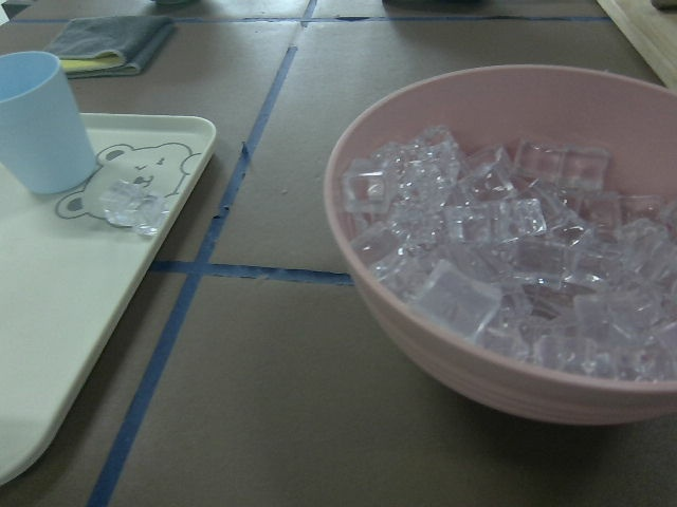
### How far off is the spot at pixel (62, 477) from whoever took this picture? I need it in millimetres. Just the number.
234

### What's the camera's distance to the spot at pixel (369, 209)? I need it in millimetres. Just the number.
240

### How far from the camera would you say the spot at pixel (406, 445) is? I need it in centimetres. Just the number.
23.3

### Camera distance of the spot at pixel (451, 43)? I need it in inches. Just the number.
20.3

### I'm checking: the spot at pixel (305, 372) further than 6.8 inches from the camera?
yep

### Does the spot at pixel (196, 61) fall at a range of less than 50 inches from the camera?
yep

